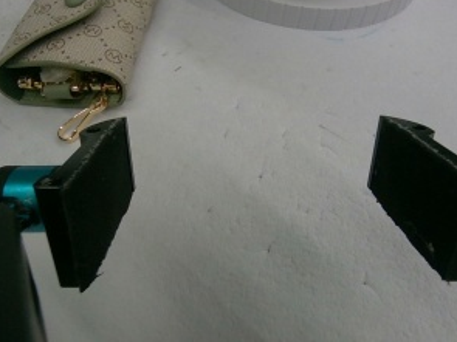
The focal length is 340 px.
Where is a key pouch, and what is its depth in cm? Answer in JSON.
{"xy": [64, 67], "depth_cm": 15.8}
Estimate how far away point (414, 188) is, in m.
0.089
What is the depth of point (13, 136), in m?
0.157
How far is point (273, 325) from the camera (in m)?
0.116
